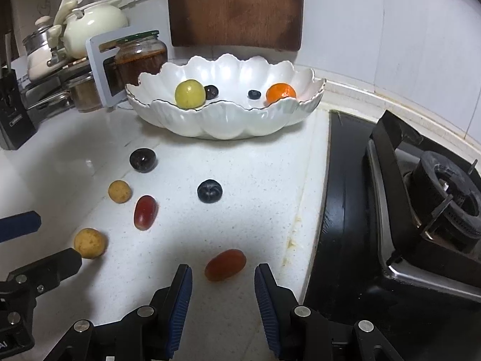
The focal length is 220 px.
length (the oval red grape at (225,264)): 3cm
